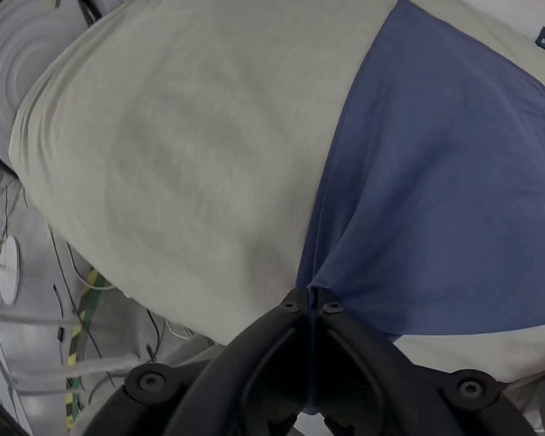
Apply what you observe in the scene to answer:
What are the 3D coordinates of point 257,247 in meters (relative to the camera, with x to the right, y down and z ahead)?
(-0.009, 0.017, 0.129)

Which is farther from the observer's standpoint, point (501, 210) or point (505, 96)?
point (505, 96)

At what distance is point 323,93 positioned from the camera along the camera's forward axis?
0.540ft

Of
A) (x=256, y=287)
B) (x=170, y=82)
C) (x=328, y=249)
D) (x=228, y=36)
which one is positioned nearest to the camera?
(x=256, y=287)

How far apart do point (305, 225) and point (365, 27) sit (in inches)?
10.86

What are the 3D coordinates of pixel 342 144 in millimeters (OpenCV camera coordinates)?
(52, -56, 162)

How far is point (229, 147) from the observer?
153 mm

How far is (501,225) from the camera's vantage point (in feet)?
0.420

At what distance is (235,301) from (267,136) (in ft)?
0.356

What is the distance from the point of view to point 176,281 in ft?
0.449

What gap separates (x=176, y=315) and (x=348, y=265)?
0.382 feet

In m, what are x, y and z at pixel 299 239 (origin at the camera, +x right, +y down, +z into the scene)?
(0.015, 0.013, 0.131)

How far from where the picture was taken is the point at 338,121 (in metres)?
0.161

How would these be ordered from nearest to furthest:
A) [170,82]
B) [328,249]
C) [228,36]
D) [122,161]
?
[328,249]
[122,161]
[170,82]
[228,36]

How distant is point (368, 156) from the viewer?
0.161 metres

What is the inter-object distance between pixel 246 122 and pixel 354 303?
148 millimetres

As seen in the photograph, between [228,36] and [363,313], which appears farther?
[228,36]

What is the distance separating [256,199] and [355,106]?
12.2 cm

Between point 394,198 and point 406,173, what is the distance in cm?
2.6

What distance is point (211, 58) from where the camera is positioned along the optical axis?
0.197 metres

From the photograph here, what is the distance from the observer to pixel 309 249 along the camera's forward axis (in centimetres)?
13.4

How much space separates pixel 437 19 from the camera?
224 mm
